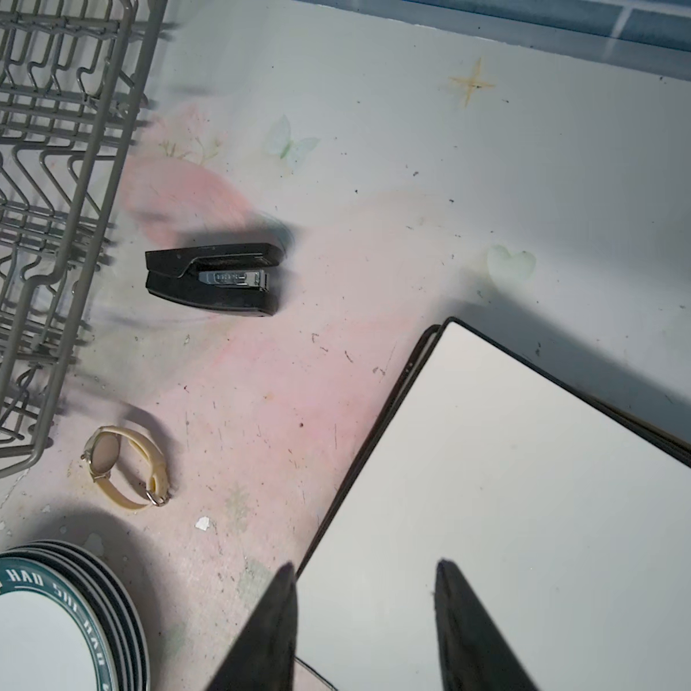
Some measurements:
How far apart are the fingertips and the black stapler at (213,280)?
9.8 inches

